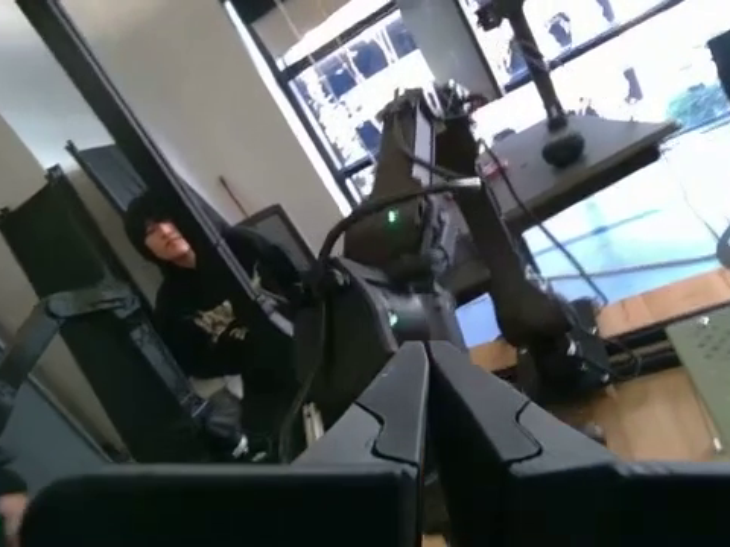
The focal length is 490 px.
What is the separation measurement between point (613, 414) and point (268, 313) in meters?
0.472

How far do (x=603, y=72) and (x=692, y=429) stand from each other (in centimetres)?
336.4

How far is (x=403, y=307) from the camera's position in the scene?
0.284m

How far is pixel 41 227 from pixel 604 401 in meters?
2.809

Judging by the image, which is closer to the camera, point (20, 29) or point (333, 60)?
point (20, 29)

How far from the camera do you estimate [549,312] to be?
23.93 inches

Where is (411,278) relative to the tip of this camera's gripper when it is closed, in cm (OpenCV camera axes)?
(1.5, -1.5, 20.4)

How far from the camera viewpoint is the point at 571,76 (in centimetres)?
330.2

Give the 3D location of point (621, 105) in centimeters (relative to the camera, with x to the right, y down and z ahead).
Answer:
(175.7, -115.1, 327.4)

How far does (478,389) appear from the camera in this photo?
0.078 meters

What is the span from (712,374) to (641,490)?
0.427 m

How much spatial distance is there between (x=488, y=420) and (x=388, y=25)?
146.86 inches

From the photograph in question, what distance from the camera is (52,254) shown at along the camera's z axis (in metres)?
2.620

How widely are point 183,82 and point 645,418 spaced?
3540 mm

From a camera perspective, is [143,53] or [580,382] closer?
[580,382]

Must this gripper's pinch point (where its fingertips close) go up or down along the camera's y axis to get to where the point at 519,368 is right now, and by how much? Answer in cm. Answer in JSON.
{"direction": "down", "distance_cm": 12.1}

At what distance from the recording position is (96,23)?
125.95 inches

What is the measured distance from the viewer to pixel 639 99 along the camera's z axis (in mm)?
3228

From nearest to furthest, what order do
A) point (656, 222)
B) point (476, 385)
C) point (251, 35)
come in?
point (476, 385) → point (656, 222) → point (251, 35)

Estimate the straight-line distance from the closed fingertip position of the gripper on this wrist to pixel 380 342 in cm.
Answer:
14.5

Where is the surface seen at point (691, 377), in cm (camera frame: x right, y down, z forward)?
(26.2, 8.4, 38.0)

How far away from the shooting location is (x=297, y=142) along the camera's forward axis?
11.605 ft

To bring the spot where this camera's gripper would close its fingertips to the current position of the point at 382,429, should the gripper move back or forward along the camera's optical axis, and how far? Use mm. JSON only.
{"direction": "back", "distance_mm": 43}

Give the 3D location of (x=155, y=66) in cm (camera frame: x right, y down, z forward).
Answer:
(-139.4, -138.6, 332.0)

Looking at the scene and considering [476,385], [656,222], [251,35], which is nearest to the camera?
[476,385]

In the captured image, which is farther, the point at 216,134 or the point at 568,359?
the point at 216,134

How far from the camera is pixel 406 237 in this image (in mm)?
330
